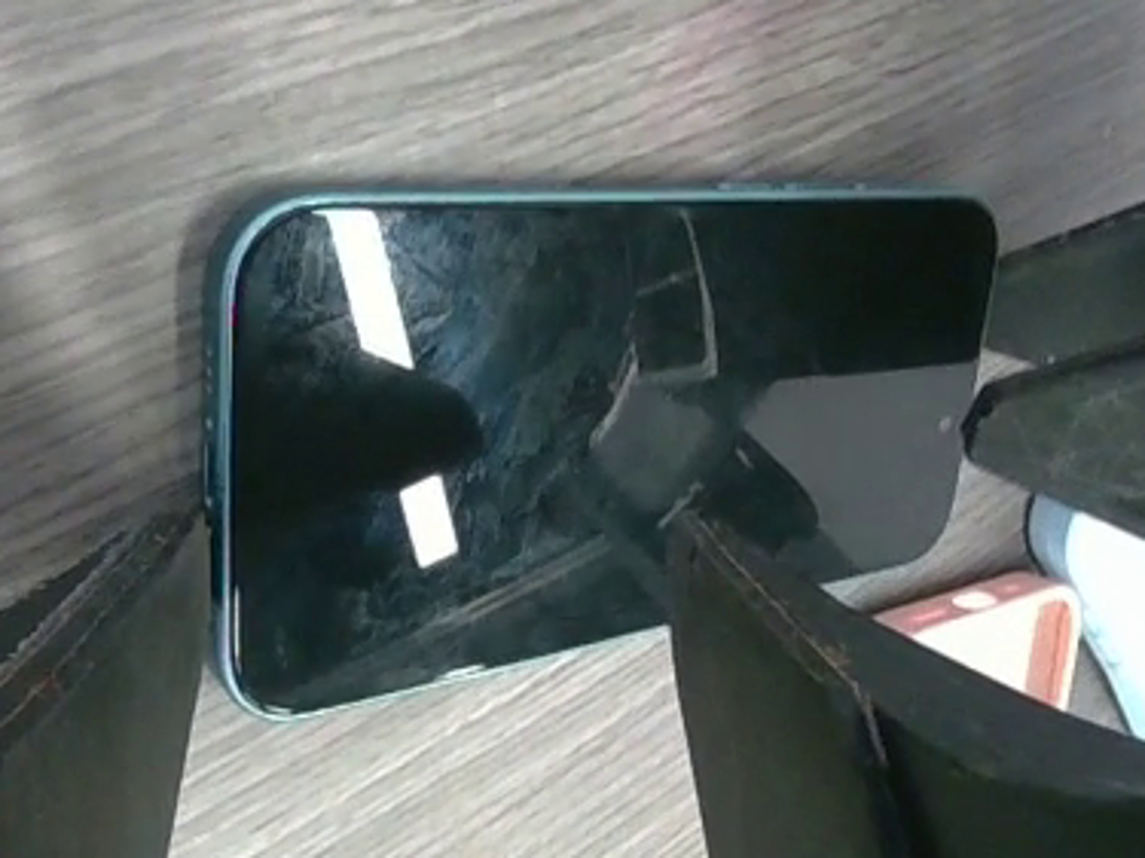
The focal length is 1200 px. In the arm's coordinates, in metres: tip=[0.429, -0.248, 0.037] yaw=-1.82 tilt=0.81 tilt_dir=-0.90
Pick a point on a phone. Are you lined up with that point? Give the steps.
Phone: at (474, 392)
Where the gripper would land if lowered straight down: (374, 493)
Gap right in the image ≈ 0.015 m
Gap up in the image ≈ 0.012 m
Image right, in the arm's axes = (cos(yaw), sin(yaw)) = (cos(-1.82), sin(-1.82)) = (-0.247, -0.969)
Image up, in the arm's axes = (-sin(yaw), cos(yaw)) = (0.969, -0.247)
Move = gap right × image right + gap up × image up = 0.015 × (-0.247, -0.969) + 0.012 × (0.969, -0.247) = (0.008, -0.017) m
New position = tip + move = (0.429, -0.248) + (0.008, -0.017) = (0.437, -0.265) m
Distance to move = √(0.008² + (-0.017)²) = 0.019 m
Lined up (within 0.02 m)? 0.019 < 0.02, so yes
